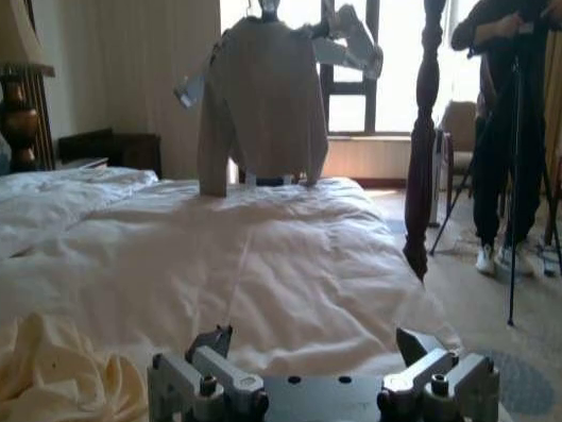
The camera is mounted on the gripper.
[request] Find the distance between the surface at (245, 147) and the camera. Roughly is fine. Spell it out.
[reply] One hundred forty-six centimetres.
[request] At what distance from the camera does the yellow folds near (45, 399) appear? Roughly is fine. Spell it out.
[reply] Thirty-five centimetres.
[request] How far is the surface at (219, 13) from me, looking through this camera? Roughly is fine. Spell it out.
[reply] Three hundred thirty-six centimetres.
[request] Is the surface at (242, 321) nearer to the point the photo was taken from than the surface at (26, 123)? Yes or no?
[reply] Yes.
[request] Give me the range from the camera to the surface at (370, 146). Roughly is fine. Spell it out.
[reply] Four hundred thirty-nine centimetres.
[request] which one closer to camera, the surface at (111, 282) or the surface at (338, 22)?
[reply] The surface at (111, 282).
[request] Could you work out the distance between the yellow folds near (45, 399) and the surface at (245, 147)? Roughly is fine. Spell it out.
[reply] One hundred sixteen centimetres.
